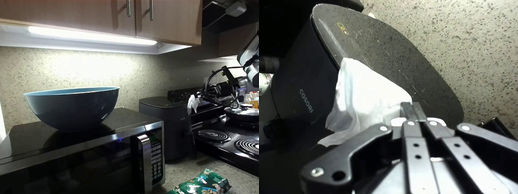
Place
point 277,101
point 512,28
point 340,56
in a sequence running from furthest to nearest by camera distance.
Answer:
point 512,28 > point 277,101 > point 340,56

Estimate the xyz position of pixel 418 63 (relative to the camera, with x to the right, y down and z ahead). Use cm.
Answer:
(5.7, -6.3, 37.9)

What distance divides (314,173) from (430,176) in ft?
0.152

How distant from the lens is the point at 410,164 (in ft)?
0.267

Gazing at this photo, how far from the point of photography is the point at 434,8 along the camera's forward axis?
44.9cm

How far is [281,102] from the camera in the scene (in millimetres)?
276

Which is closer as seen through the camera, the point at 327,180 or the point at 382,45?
the point at 327,180

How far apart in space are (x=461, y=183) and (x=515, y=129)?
35.7 centimetres

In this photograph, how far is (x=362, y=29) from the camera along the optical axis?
1.028 feet

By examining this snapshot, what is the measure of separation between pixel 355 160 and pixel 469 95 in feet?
1.213

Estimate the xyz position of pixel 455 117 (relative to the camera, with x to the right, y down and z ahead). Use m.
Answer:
(0.105, 0.032, 0.321)

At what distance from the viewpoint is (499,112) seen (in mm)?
388

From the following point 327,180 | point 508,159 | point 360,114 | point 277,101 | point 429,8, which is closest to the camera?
point 327,180

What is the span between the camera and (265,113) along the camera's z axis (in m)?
0.301

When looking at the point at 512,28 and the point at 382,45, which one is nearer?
the point at 382,45

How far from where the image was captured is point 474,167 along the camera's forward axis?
0.266ft

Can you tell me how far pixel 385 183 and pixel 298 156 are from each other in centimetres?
22.0

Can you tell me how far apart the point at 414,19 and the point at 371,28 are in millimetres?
175

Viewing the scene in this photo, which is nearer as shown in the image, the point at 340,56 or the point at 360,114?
the point at 360,114

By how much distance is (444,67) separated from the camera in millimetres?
442

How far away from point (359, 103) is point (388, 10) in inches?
16.48

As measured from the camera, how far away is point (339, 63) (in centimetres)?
21.5

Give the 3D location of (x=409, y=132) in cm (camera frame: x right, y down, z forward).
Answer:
(1.2, 2.0, 11.3)
